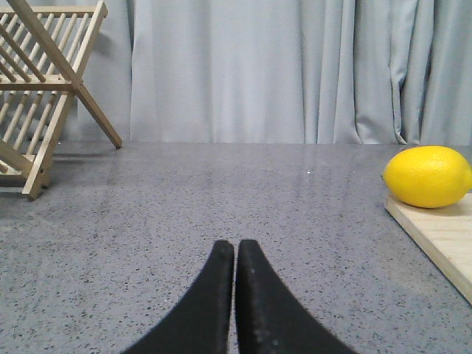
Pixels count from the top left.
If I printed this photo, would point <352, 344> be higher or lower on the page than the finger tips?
lower
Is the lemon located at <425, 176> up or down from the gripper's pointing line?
down
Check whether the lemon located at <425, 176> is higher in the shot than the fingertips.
yes
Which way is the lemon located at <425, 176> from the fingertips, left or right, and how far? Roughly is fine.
8 inches to the right
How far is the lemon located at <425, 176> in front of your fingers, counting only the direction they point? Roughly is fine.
9 inches
